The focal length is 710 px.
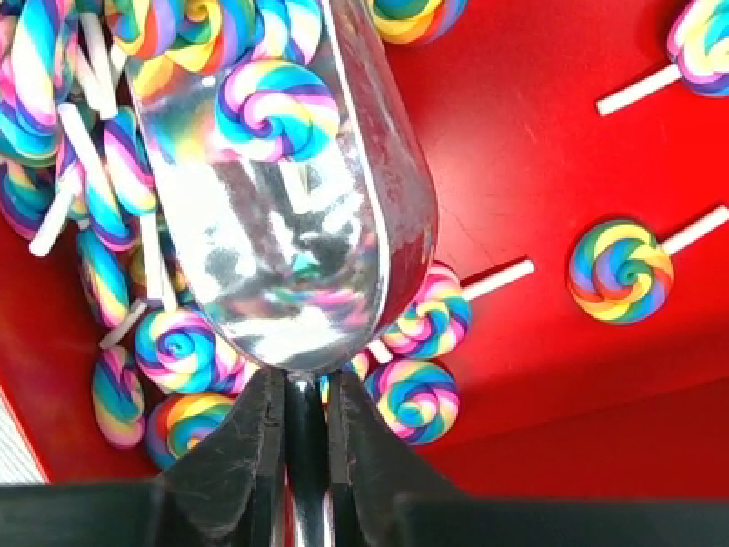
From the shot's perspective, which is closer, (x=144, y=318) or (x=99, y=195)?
(x=99, y=195)

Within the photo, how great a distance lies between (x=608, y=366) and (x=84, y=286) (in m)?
0.14

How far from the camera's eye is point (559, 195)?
190 millimetres

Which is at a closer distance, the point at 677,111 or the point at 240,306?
the point at 240,306

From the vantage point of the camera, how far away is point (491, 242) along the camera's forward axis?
19.2 centimetres

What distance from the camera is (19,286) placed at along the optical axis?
6.40 inches

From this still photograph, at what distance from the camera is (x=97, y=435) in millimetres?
180

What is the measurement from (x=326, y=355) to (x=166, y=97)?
0.202ft

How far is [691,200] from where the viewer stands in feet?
0.63

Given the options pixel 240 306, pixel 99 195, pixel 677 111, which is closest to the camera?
pixel 240 306

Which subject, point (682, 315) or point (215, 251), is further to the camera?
point (682, 315)

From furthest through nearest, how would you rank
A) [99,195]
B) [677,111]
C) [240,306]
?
1. [677,111]
2. [99,195]
3. [240,306]

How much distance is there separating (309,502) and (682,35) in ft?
0.45

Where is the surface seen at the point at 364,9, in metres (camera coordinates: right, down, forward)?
(0.000, -0.054, 0.147)

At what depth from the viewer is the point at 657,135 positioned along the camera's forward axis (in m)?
0.19

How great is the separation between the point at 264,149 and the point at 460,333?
0.08m

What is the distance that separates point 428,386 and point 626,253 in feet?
0.21

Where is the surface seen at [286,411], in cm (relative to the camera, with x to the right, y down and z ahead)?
(-1.3, 2.4, 12.0)

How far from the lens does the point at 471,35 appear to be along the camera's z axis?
0.18 meters

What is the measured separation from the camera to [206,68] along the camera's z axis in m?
0.14

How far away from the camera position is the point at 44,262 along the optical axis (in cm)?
17.7

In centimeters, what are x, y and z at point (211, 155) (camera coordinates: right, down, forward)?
(-3.0, -2.3, 13.9)

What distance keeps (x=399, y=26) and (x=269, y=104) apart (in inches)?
1.99
